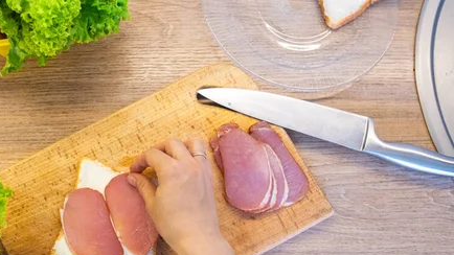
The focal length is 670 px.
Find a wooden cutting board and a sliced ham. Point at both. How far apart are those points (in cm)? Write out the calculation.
Wooden cutting board: at (117, 145), depth ≈ 71.7 cm
Sliced ham: at (245, 169), depth ≈ 69.2 cm
Difference in the image plane ≈ 13.5 cm
Depth difference = 71.7 − 69.2 = 2.5 cm
Distance = √(difference in the image plane² + depth difference²) = √(13.5² + 2.5²) = 13.7 cm
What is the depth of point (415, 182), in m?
0.720
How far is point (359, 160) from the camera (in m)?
0.724
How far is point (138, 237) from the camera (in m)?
0.679
